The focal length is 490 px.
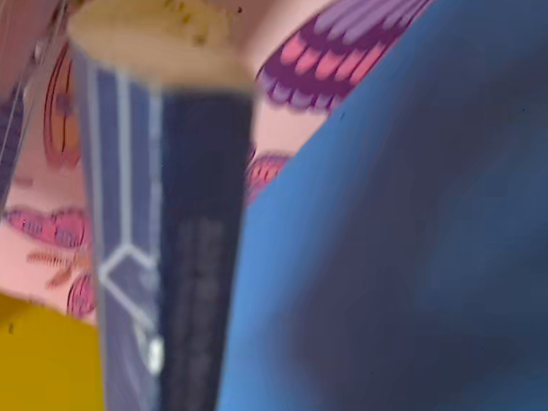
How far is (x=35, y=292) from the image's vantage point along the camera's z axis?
26.38 inches

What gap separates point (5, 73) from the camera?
25.9cm

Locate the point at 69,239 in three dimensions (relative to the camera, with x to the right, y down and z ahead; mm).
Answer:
(-267, 41, 595)

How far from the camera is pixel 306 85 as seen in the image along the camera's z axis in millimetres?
467

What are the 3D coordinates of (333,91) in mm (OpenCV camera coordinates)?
(46, -93, 471)

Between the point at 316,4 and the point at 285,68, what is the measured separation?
0.180 ft

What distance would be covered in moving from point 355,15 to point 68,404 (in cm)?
41.0

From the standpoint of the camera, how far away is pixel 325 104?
479 millimetres

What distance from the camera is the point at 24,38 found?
24.3cm

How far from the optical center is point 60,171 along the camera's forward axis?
0.518m

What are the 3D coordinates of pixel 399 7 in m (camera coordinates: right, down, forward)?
(0.089, -0.140, 0.425)

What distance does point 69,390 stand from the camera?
44.0cm

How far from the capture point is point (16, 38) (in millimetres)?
242

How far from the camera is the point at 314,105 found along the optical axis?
0.481 m
